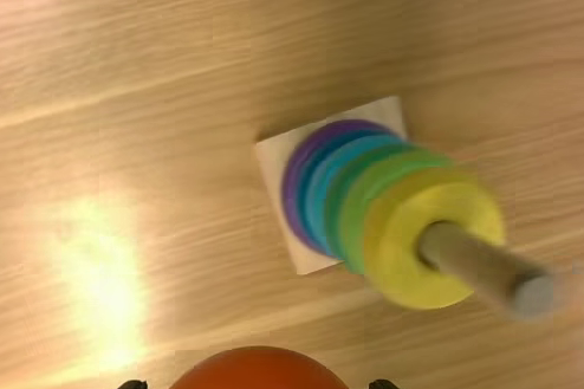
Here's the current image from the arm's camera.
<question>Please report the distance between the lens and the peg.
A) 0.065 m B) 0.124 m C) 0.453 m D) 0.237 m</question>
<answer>B) 0.124 m</answer>
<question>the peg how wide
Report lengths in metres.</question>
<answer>0.014 m</answer>
